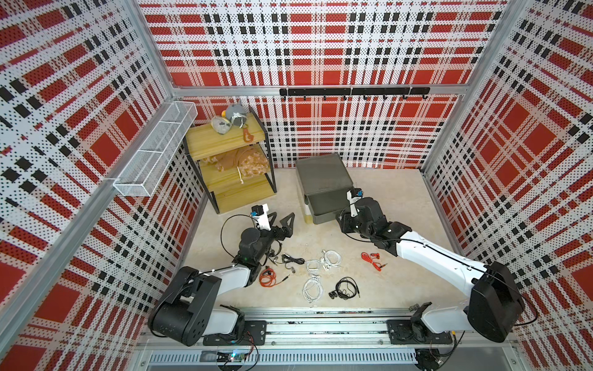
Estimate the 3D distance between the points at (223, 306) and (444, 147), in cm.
116.9
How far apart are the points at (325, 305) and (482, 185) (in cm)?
75.2
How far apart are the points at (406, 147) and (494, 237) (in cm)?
56.1
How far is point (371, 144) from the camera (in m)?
1.184
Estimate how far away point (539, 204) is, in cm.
66.2
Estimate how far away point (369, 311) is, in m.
0.818
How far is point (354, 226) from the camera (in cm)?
72.2
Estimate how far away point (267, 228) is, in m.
0.777
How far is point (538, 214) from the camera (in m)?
0.666
